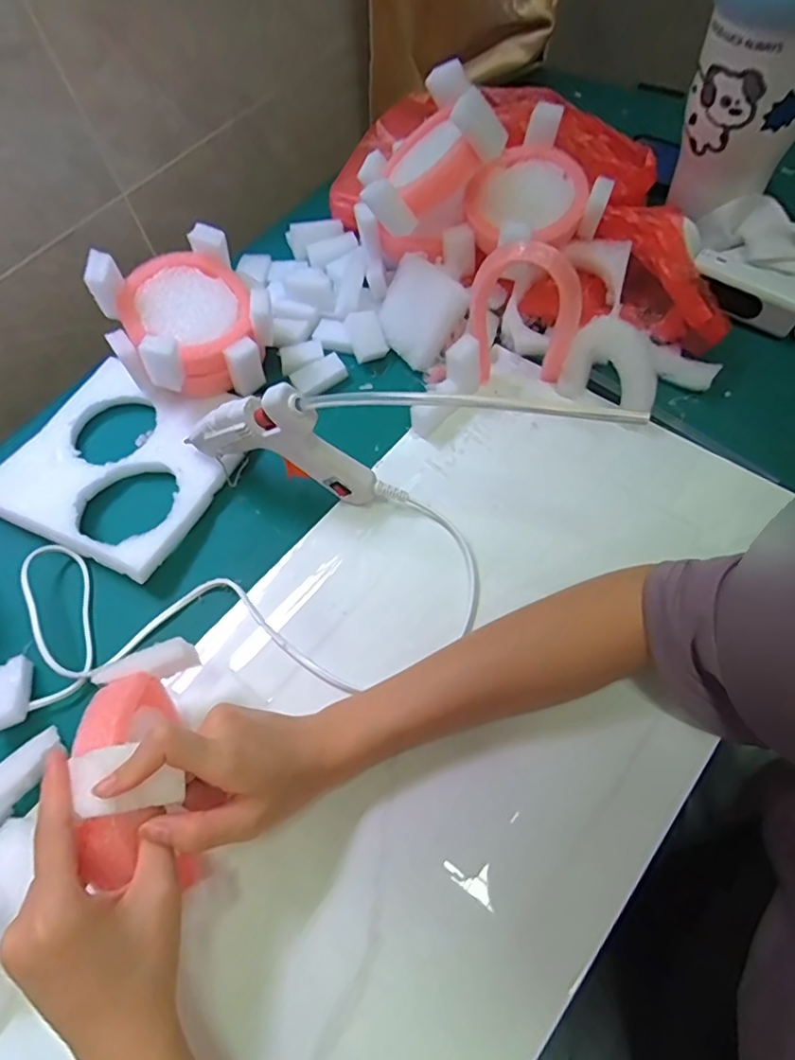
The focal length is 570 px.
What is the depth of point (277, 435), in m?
0.400
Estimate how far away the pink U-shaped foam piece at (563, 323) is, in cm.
42.4
